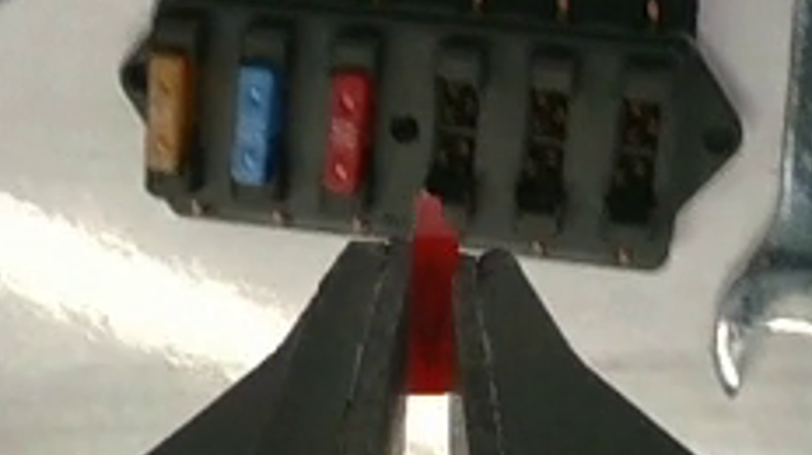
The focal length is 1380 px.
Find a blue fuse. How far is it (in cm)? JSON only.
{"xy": [253, 169], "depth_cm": 22.8}
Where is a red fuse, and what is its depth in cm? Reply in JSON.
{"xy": [355, 85], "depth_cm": 22.5}
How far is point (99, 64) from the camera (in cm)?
26.6
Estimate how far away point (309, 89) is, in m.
0.233
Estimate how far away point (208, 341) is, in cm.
27.5
